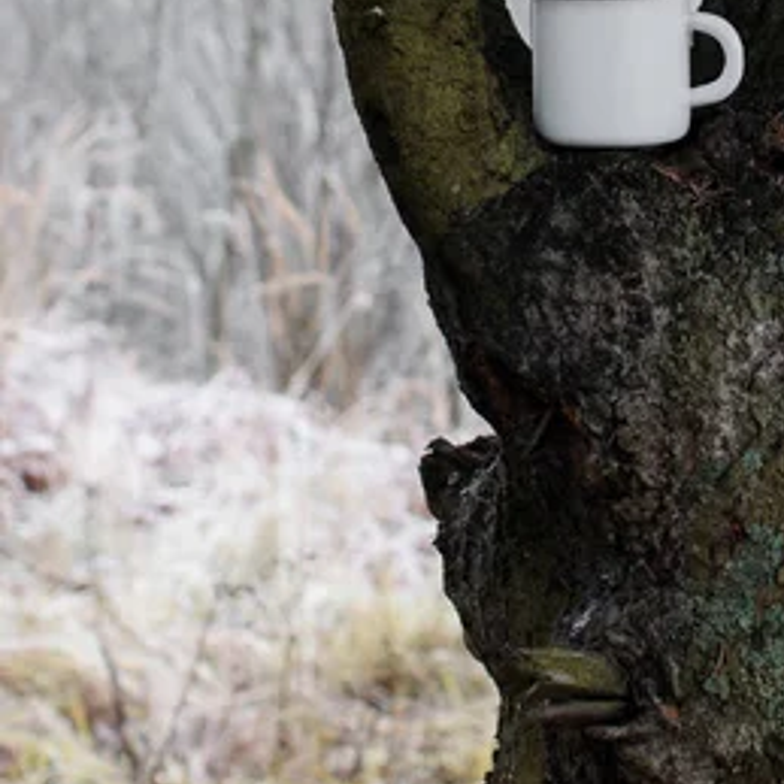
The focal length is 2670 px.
What depth does the camera see the white enamel mug @ (622, 65) at, in feet?

4.5 ft

How far do you reckon the white enamel mug @ (622, 65) is from pixel (721, 149), in feet?

0.2 ft

From the camera, how far is pixel (649, 231), in feet?

4.4 ft

Work out how far pixel (721, 149) is from the camera's viewpoint. [feet]

4.6 ft

What's the depth to pixel (425, 83), in feet?

4.5 ft

Is pixel (573, 189) in excess of 3 ft from the lens?

yes

